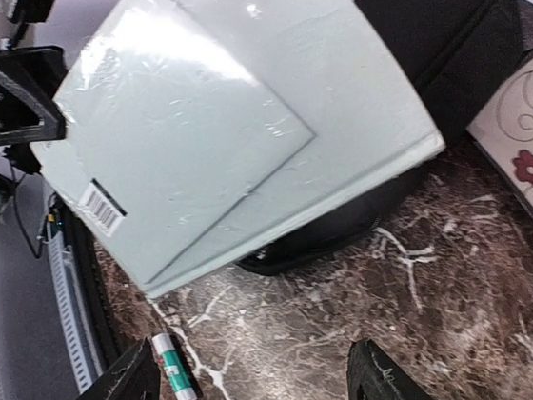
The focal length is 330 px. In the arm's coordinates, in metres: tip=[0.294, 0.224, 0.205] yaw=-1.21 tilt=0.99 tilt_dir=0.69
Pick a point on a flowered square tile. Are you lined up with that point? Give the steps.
Flowered square tile: at (519, 128)
Spot straight below the gripper: (357, 345)
Gap right in the image ≈ 0.190 m
Gap up in the image ≈ 0.163 m
Image right, in the arm's axes = (cos(yaw), sin(yaw)) = (cos(-1.21), sin(-1.21)) = (0.353, -0.936)
Image up, in the arm's axes = (-sin(yaw), cos(yaw)) = (0.936, 0.353)
Move = gap right * image right + gap up * image up = 0.190 * (0.353, -0.936) + 0.163 * (0.936, 0.353) = (0.220, -0.120) m
Target = tip + move = (0.294, 0.224) + (0.220, -0.120) = (0.514, 0.104) m
Distance to move = sqrt(0.220^2 + (-0.120)^2) = 0.251 m
Lined up (within 0.02 m)? 0.251 >= 0.02, so no
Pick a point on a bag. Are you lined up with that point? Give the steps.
Bag: at (446, 20)
Spot straight below the gripper: (357, 345)
Gap right in the image ≈ 0.145 m
Gap up in the image ≈ 0.252 m
Image right, in the arm's axes = (cos(yaw), sin(yaw)) = (cos(-1.21), sin(-1.21)) = (0.353, -0.936)
Image up, in the arm's axes = (-sin(yaw), cos(yaw)) = (0.936, 0.353)
Move = gap right * image right + gap up * image up = 0.145 * (0.353, -0.936) + 0.252 * (0.936, 0.353) = (0.287, -0.047) m
Target = tip + move = (0.294, 0.224) + (0.287, -0.047) = (0.581, 0.177) m
Distance to move = sqrt(0.287^2 + (-0.047)^2) = 0.291 m
Lined up (within 0.02 m)? 0.291 >= 0.02, so no
